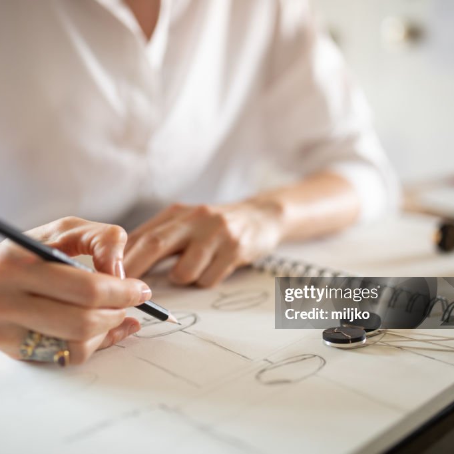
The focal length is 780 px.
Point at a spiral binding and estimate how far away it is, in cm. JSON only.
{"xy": [395, 296], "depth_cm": 53.0}
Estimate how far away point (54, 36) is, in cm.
67.5
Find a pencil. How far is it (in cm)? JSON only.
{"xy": [32, 243], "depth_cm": 42.2}
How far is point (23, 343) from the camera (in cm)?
44.3
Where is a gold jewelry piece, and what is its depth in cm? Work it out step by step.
Position in the image: (44, 349)
Edge pixels: (21, 344), (69, 355)
Size in pixels = √((69 - 21)² + (355 - 344)²) = 49 px
Physical size ≈ 2.8 cm
Depth = focal length · physical size / size in pixels = 780 · 2.8 / 49 = 44.6 cm
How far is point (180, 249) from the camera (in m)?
0.606
